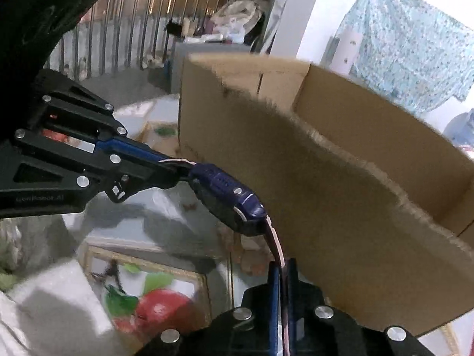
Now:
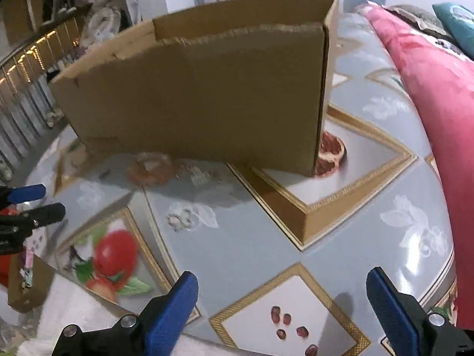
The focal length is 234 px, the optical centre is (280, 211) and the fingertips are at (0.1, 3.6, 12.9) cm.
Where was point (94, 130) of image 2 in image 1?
[203, 149]
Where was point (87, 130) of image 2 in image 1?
[195, 141]
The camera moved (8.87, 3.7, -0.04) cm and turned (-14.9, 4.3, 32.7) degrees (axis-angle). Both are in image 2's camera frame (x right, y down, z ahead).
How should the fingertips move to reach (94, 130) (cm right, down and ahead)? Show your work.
Same point in image 1: (203, 149)
Lens distortion: too large to triangulate
Depth ≈ 18.7 cm
Right of the camera ≈ -20.7 cm
Down from the camera ≈ -9.0 cm
From the fingertips = (right, down, depth) − fingertips = (-20.7, -9.0, 18.7) − (0.1, 3.6, 12.9) = (-20.8, -12.6, 5.8) cm
If I closed now, would that point be between the fingertips? no
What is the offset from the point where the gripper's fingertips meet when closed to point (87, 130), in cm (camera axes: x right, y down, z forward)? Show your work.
Same point in image 1: (195, 141)
Lens distortion: too large to triangulate
Depth ≈ 19.1 cm
Right of the camera ≈ -22.5 cm
Down from the camera ≈ -9.4 cm
From the fingertips = (right, down, depth) − fingertips = (-22.5, -9.4, 19.1) − (0.1, 3.6, 12.9) = (-22.6, -13.0, 6.2) cm
If I closed now, would that point be between the fingertips? no
